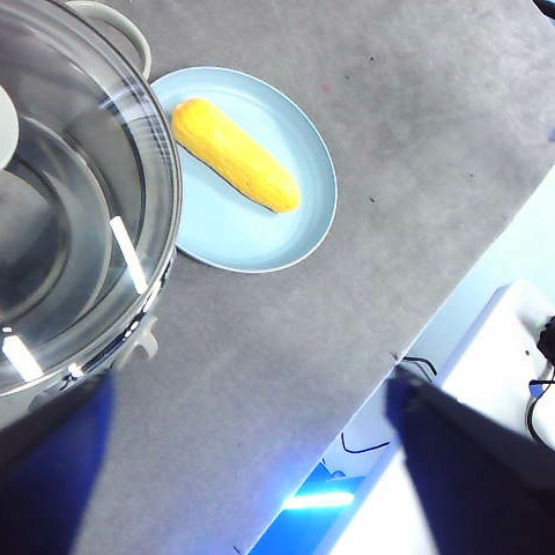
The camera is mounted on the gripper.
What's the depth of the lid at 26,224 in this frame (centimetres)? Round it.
Looks like 34 centimetres.

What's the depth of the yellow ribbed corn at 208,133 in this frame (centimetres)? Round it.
Looks like 45 centimetres.

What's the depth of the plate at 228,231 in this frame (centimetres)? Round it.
Looks like 46 centimetres.

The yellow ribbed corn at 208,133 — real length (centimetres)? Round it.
14 centimetres or so.

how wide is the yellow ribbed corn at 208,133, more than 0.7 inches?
Yes.

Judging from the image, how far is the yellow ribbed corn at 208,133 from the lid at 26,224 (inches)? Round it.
I'd say 7 inches.

